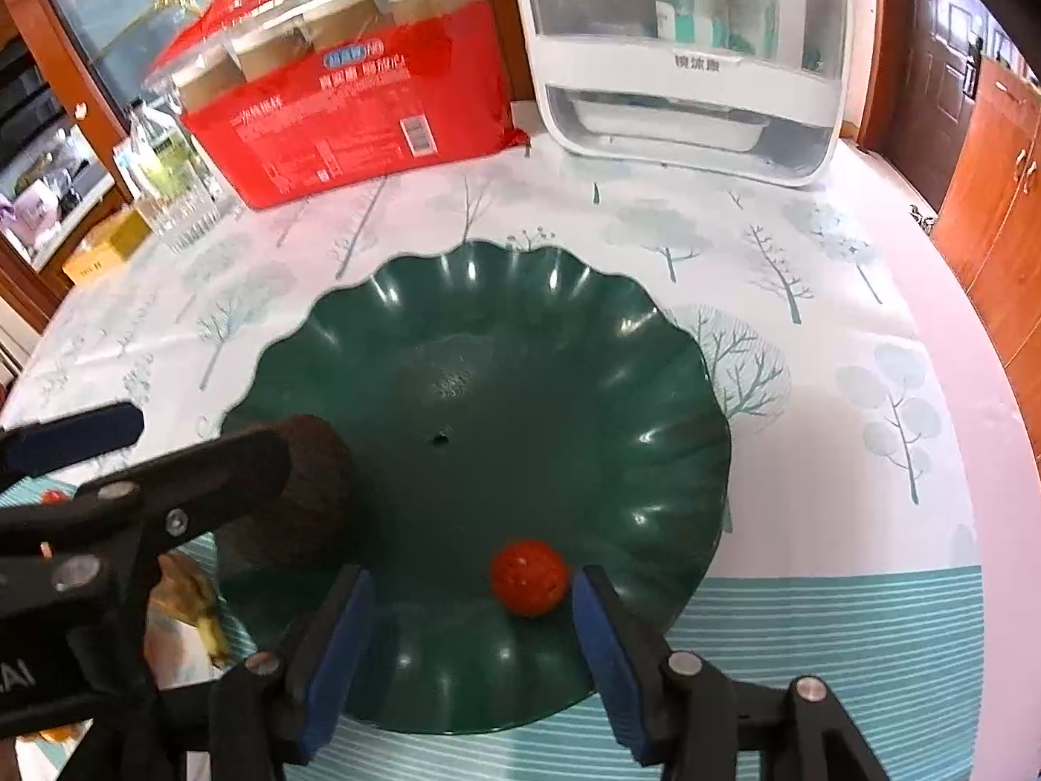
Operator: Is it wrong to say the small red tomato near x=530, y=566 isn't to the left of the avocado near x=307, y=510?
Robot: No
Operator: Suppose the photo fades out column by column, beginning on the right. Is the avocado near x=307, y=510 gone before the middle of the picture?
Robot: No
